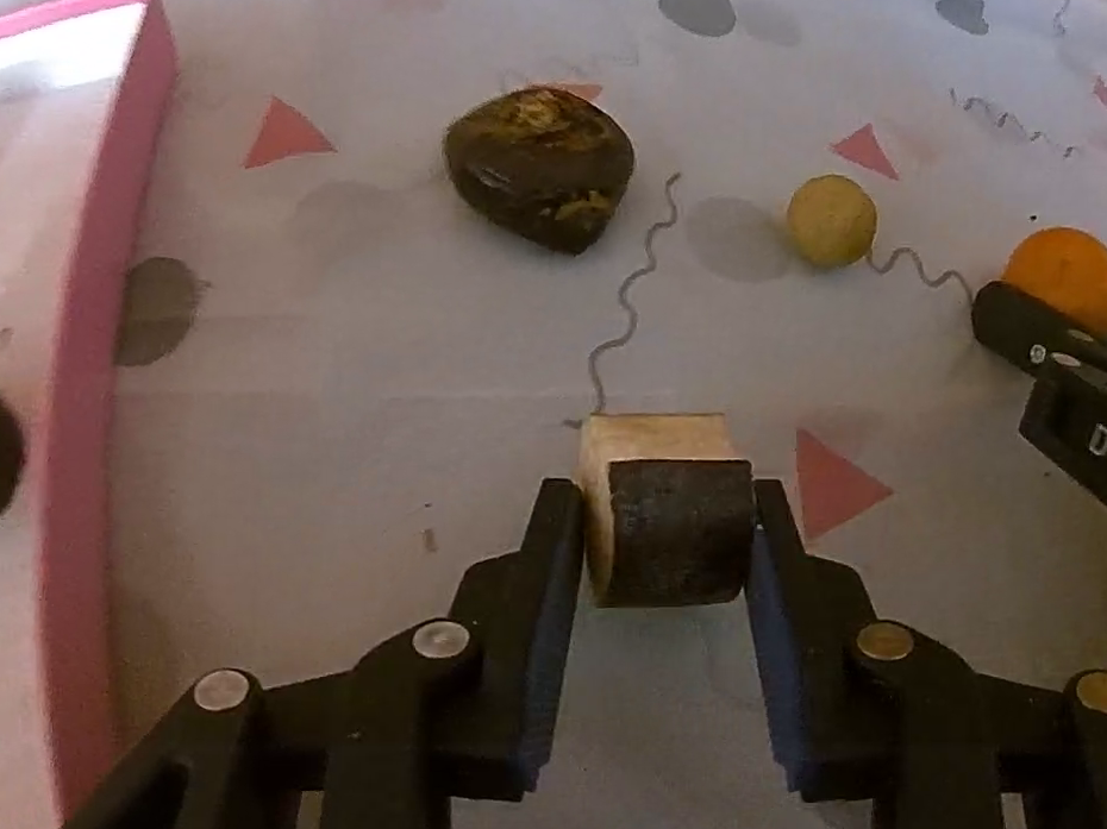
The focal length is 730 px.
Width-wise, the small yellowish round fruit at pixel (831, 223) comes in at 2.6 cm.
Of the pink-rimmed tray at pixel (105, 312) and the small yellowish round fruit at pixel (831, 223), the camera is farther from the small yellowish round fruit.
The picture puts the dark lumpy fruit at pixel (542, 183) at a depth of 16.7 cm.
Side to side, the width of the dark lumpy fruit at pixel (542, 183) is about 4.6 cm.
